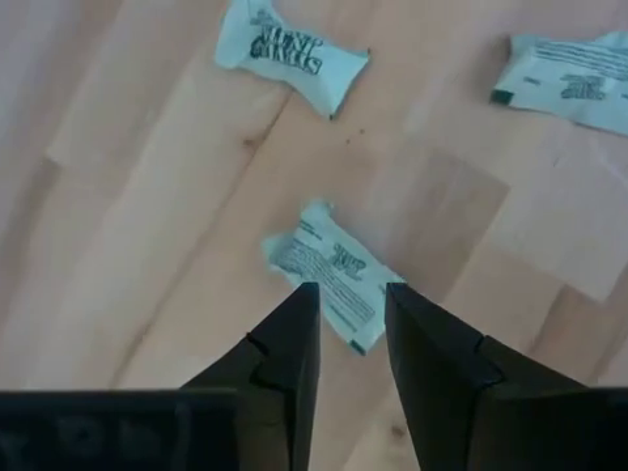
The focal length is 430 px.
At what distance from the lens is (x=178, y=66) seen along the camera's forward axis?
0.175 m

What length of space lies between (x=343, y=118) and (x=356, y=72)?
1.7 centimetres

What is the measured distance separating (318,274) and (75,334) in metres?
0.109

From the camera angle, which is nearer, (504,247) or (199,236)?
(504,247)

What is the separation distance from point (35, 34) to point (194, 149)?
0.099 m

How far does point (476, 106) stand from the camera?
149mm

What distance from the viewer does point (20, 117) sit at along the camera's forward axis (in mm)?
192

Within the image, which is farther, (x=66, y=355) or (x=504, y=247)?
(x=66, y=355)

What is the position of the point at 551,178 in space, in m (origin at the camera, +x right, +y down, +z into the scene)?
(0.080, -0.019, 0.142)

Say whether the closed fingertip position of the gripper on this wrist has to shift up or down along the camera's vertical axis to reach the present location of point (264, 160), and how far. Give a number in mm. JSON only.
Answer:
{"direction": "up", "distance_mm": 47}

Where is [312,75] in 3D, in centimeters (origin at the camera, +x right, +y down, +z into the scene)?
(-0.1, -5.8, 15.4)

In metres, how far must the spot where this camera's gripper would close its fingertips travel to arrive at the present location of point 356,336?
0.046

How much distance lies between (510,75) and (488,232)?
5.3cm

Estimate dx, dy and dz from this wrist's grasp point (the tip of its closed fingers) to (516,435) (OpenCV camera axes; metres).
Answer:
(0.013, 0.007, -0.057)

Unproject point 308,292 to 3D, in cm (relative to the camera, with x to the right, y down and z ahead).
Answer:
(-0.1, 1.3, 10.0)

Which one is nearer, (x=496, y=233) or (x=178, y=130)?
(x=496, y=233)

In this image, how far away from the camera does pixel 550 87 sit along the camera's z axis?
0.137 meters

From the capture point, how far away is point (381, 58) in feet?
0.515

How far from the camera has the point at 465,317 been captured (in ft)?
0.479

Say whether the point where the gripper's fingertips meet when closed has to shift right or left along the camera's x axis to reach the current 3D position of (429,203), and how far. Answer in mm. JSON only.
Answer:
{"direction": "right", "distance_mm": 29}

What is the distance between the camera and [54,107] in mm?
188

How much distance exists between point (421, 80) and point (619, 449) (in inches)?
5.46

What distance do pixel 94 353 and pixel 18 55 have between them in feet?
0.458

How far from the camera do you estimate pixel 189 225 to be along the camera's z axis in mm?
171

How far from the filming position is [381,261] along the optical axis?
0.153 m
